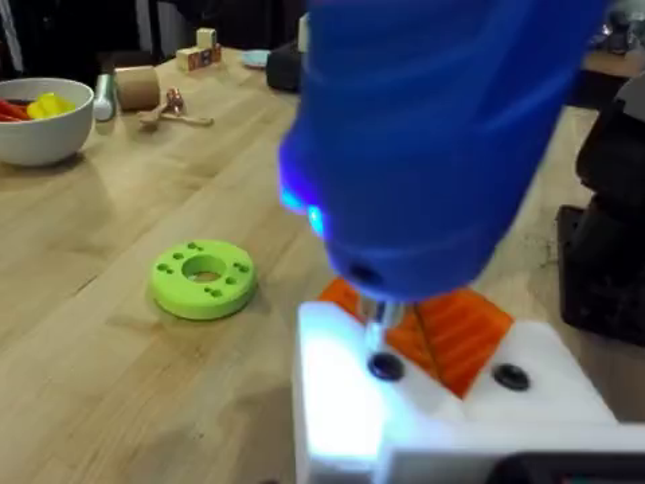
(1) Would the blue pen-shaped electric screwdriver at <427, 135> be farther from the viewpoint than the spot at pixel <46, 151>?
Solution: No
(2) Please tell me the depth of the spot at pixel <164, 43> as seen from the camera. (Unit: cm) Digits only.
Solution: 415.8
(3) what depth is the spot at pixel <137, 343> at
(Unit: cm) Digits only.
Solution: 35.9
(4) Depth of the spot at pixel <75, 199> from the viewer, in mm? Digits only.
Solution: 512
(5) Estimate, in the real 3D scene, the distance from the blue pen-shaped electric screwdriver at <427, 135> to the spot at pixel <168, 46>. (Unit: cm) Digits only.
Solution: 462.8
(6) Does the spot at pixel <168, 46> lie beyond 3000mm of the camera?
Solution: Yes
